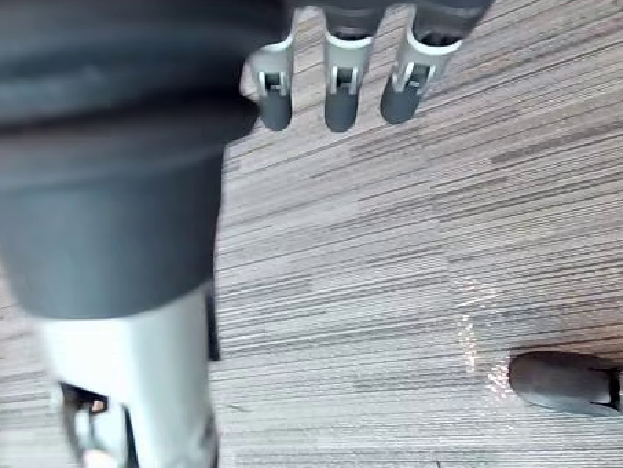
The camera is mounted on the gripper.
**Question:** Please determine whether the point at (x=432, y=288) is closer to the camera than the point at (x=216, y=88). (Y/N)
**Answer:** N

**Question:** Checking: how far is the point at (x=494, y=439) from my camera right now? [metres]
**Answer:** 0.550 m

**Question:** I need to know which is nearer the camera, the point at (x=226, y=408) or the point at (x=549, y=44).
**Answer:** the point at (x=549, y=44)

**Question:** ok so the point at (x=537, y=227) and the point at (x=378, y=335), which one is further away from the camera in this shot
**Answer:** the point at (x=378, y=335)

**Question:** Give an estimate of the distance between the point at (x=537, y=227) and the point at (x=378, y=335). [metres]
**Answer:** 0.252 m

